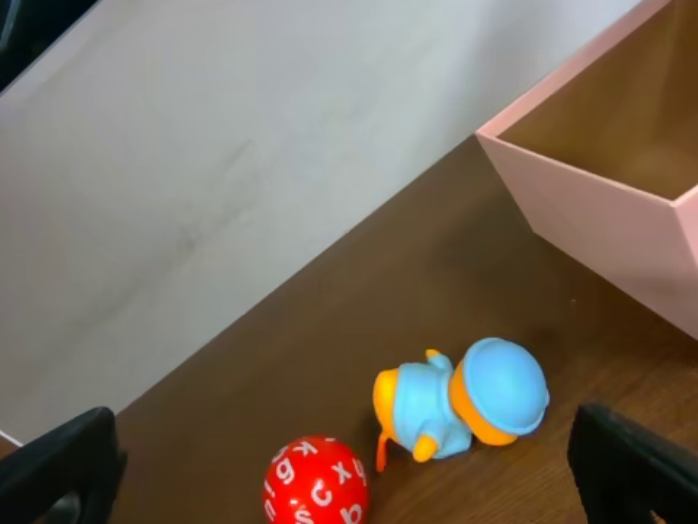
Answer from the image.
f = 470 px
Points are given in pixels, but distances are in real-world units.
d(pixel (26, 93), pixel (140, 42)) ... 14 cm
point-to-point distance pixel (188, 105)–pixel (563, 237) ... 44 cm
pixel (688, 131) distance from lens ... 36 cm
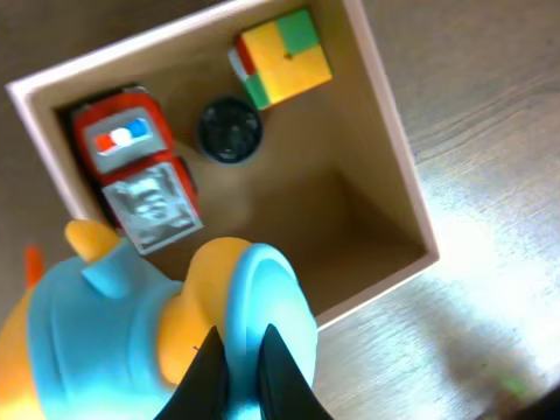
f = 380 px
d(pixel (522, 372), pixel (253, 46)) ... 44 cm
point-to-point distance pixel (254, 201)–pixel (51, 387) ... 22 cm
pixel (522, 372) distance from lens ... 43 cm
